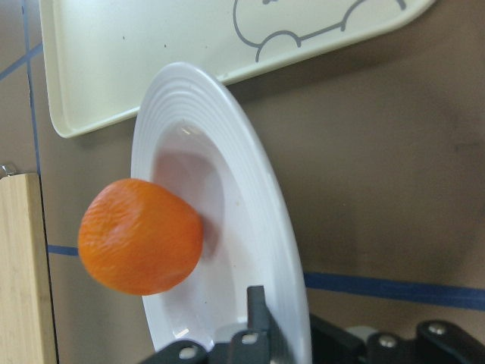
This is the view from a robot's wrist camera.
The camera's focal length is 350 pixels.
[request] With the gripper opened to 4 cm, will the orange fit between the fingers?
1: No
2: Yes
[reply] 1
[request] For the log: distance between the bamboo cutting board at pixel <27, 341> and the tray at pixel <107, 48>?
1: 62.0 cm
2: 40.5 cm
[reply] 2
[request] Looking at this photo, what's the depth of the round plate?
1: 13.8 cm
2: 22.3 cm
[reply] 2
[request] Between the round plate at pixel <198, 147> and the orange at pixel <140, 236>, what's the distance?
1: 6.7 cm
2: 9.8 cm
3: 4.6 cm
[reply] 1
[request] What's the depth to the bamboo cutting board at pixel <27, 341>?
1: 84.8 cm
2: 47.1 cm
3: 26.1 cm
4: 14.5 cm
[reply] 2
